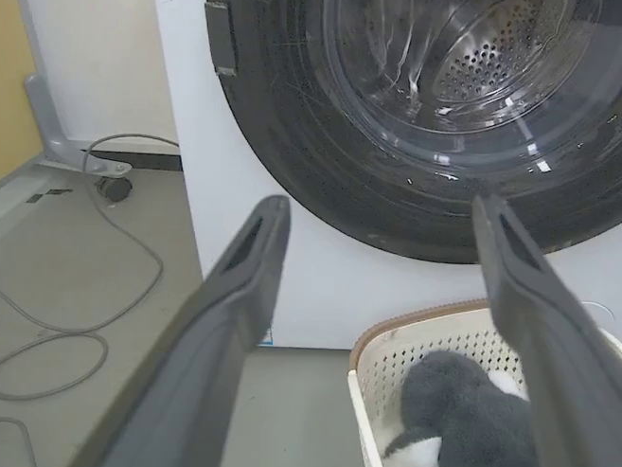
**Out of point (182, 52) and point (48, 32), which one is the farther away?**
point (48, 32)

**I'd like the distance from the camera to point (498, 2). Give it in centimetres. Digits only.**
40.6

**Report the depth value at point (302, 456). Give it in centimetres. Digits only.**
59.2

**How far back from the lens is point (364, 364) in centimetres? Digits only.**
52.8

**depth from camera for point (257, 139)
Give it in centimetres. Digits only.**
45.3

